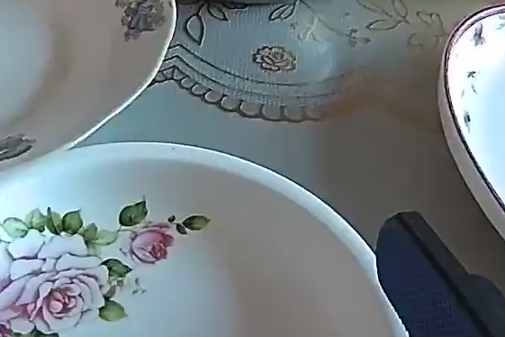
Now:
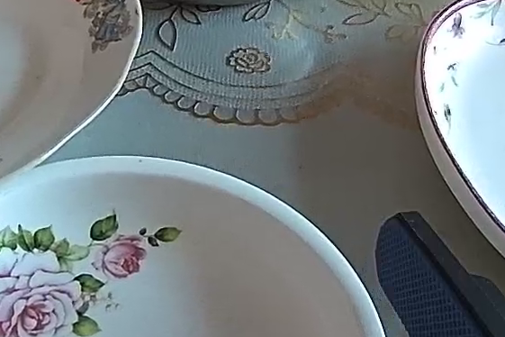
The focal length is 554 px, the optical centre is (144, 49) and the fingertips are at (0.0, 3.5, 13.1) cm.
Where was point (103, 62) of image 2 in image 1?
[133, 53]
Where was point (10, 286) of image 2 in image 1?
[37, 268]
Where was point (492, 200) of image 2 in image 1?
out of view
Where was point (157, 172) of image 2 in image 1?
[190, 160]
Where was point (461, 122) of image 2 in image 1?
[480, 128]
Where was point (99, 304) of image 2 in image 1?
[126, 289]
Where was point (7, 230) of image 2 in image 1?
[36, 212]
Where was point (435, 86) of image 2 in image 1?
[457, 92]
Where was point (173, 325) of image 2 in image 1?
[199, 313]
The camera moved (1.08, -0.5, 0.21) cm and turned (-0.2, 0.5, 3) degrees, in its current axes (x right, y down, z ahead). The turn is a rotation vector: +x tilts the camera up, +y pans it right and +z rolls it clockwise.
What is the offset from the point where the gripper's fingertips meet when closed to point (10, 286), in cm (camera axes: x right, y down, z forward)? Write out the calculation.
Match in image 1: (37, 268)
Lens distortion: too large to triangulate
Estimated depth ≈ 16.2 cm
Right of the camera ≈ -4.3 cm
Down from the camera ≈ 7.6 cm
From the fingertips = (right, down, depth) - fingertips = (-4.3, 7.6, 16.2) - (0.0, 3.5, 13.1) = (-4.3, 4.1, 3.1) cm
Between the fingers? no
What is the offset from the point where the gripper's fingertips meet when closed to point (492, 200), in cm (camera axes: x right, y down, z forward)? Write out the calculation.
Match in image 1: out of view, so can't triangulate
Estimated depth ≈ 17.8 cm
Right of the camera ≈ 13.6 cm
Down from the camera ≈ 5.9 cm
From the fingertips = (right, down, depth) - fingertips = (13.6, 5.9, 17.8) - (0.0, 3.5, 13.1) = (13.6, 2.4, 4.7) cm
Between the fingers? no
